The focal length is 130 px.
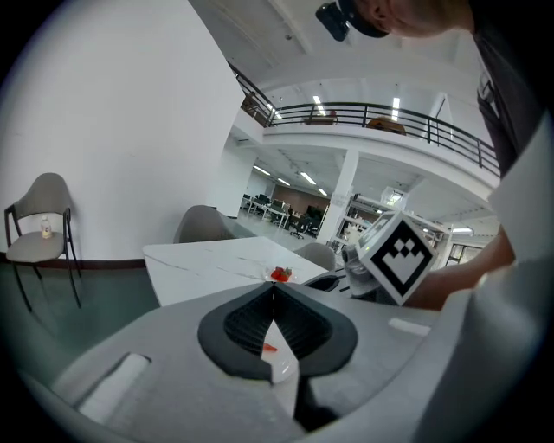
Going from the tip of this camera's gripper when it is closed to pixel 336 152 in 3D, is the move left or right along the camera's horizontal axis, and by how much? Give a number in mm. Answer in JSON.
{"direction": "right", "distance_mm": 1254}

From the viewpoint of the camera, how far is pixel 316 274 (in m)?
0.613

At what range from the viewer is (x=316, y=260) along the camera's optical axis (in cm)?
97.0

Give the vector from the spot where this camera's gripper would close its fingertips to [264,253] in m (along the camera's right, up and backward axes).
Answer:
(-0.064, -0.117, -0.536)

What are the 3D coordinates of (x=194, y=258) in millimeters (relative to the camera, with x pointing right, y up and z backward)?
(-279, -132, -399)

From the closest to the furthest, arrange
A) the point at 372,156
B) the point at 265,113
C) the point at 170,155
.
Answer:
the point at 170,155, the point at 372,156, the point at 265,113

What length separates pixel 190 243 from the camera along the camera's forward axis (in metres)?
0.475

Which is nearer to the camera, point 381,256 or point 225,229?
point 381,256

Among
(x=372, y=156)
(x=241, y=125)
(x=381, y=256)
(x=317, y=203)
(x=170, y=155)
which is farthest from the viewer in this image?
(x=317, y=203)

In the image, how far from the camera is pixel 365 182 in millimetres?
3507

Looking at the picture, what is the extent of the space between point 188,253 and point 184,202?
0.958m

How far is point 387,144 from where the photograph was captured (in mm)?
1669

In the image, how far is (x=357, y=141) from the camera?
1947 mm

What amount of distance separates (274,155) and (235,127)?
1.820m

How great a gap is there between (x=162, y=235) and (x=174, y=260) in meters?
1.043

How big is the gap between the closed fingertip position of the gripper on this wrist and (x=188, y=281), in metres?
0.325

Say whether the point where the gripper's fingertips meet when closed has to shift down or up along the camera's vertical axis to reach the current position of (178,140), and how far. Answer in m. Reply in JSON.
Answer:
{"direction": "up", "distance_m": 0.735}

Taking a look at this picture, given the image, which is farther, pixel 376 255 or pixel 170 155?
pixel 170 155

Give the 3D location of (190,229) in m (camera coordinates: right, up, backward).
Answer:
(-0.561, -0.063, -0.779)

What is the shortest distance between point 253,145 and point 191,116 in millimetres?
3070

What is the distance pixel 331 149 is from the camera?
2325 millimetres

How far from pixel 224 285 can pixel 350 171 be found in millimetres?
2506

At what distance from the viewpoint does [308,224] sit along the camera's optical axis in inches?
225.21

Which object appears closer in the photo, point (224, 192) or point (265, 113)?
point (265, 113)

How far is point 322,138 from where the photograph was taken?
2316mm

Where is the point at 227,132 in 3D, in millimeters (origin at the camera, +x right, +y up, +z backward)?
(-507, 920, -1179)

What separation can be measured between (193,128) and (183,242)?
99.1 cm
